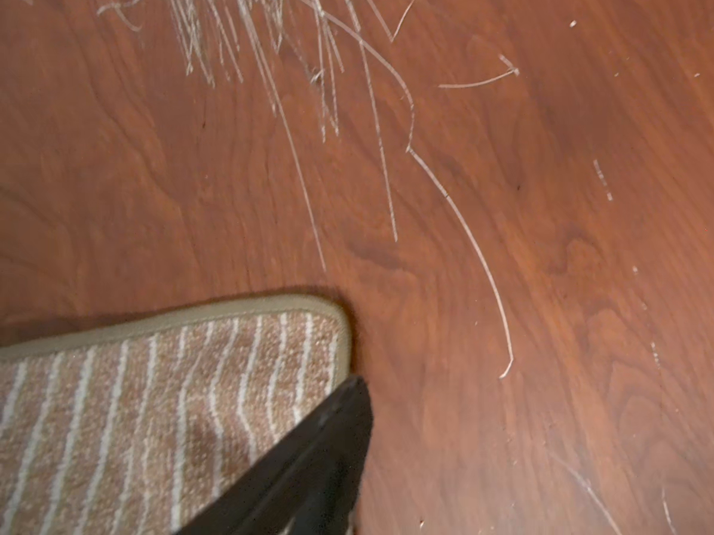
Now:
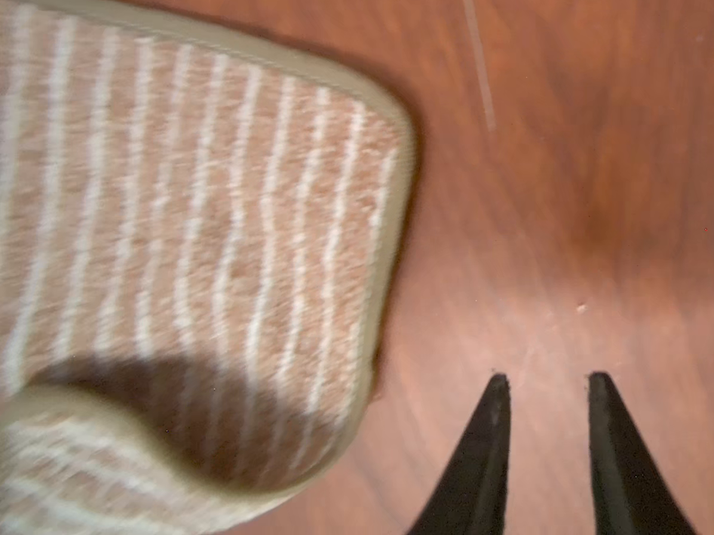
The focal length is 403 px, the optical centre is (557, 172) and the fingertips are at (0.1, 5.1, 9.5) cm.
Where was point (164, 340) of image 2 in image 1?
out of view
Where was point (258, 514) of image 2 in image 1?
out of view
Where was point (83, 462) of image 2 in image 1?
out of view
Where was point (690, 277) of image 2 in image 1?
[492, 487]
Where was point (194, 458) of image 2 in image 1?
out of view
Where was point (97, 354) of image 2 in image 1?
out of view
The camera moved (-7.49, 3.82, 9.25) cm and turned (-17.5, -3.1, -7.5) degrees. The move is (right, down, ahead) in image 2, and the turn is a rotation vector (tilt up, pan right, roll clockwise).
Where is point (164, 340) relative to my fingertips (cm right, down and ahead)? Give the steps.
In image 1: out of view, so can't triangulate
Depth ≈ 14.4 cm
Right of the camera ≈ -14.1 cm
Down from the camera ≈ 5.6 cm
From the fingertips = (right, down, depth) − fingertips = (-14.1, 5.6, 14.4) − (0.1, 5.1, 9.5) = (-14.2, 0.5, 4.9) cm
Is that point where the fingertips would close? no
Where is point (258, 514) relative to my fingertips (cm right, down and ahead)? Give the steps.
In image 1: out of view, so can't triangulate
Depth ≈ 14.4 cm
Right of the camera ≈ -10.7 cm
Down from the camera ≈ 11.5 cm
From the fingertips = (right, down, depth) − fingertips = (-10.7, 11.5, 14.4) − (0.1, 5.1, 9.5) = (-10.8, 6.4, 4.9) cm
Is that point where the fingertips would close? no
